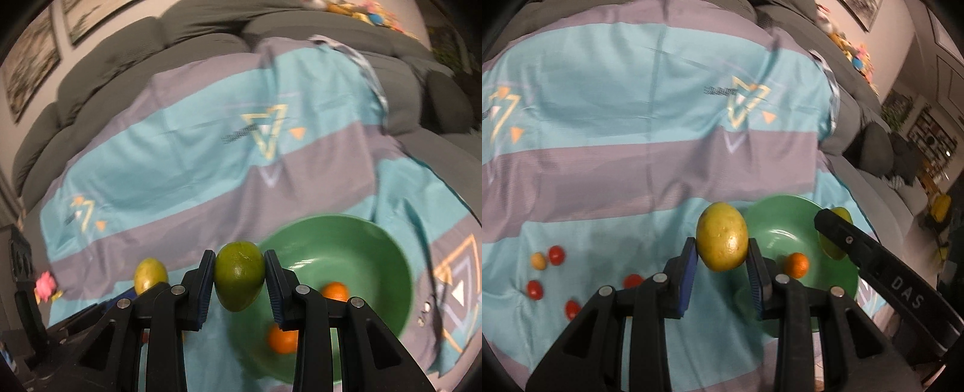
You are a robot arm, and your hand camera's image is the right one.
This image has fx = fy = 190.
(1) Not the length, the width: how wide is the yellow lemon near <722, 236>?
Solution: Probably around 3.1 centimeters.
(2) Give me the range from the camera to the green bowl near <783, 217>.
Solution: Looks like 29.8 centimeters.
